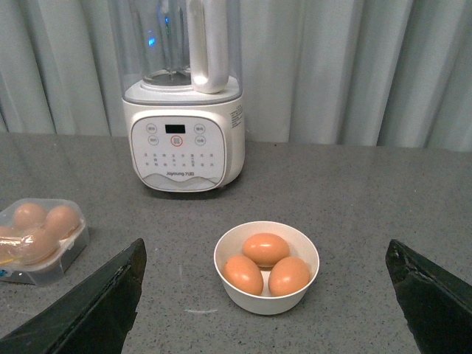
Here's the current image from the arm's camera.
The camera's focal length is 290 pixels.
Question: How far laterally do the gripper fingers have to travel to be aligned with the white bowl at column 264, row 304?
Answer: It's 0.020 meters right.

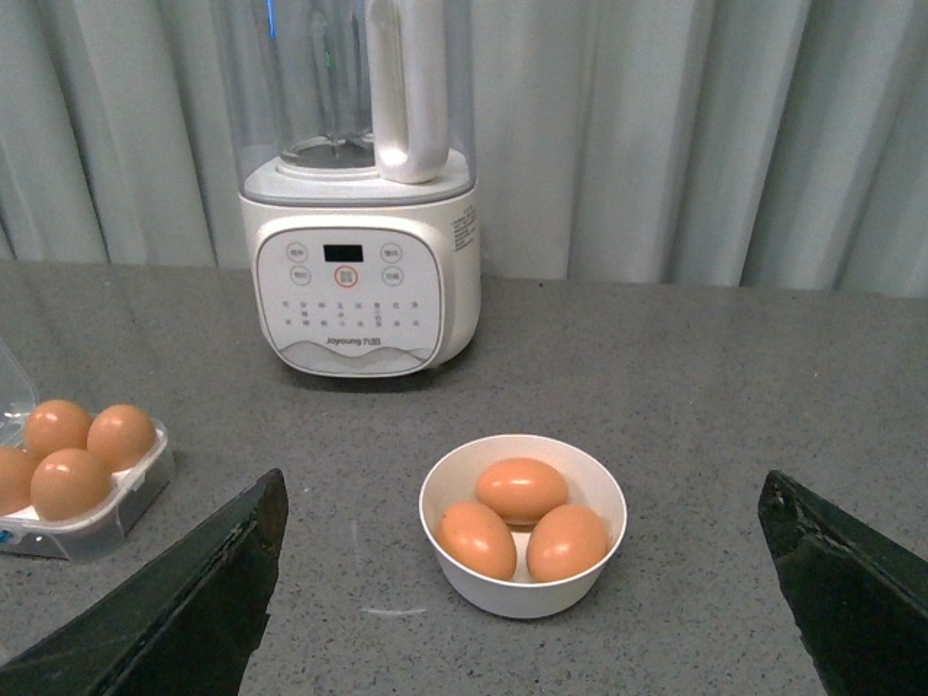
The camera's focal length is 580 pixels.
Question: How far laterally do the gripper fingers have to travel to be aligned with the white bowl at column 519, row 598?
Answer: It's 0.020 meters right.

